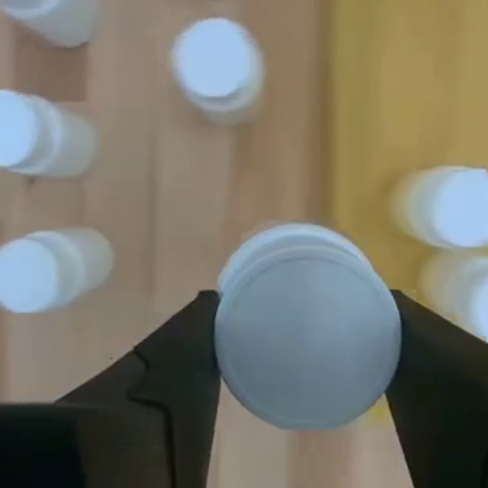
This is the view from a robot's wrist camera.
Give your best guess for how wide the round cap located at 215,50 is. 3.6 cm
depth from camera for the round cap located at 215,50 21.0 cm
